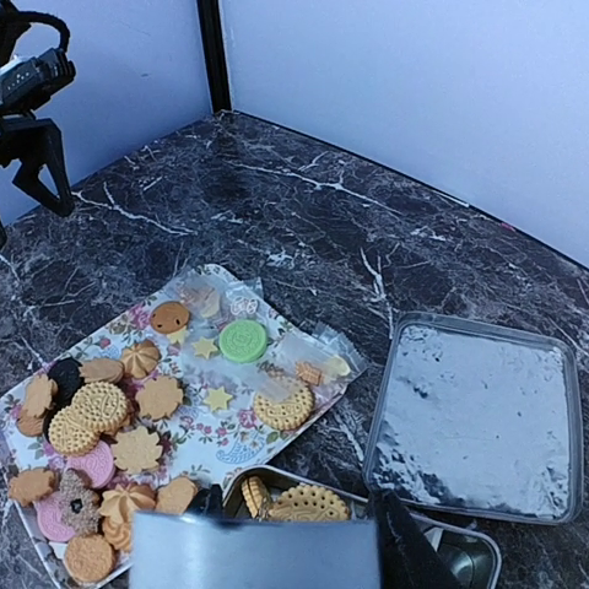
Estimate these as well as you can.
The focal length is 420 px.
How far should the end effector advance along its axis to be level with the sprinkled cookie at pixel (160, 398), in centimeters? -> 20.2
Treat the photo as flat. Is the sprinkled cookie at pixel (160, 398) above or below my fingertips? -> above
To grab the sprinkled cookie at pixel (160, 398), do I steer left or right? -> left
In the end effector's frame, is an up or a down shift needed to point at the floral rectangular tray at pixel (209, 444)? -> down
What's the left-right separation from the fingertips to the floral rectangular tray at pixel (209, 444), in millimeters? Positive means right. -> -69
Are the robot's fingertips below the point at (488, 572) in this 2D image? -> no
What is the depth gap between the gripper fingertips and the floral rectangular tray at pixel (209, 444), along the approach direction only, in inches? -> 6.9
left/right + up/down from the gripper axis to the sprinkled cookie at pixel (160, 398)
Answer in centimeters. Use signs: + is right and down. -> -11.3, 13.4
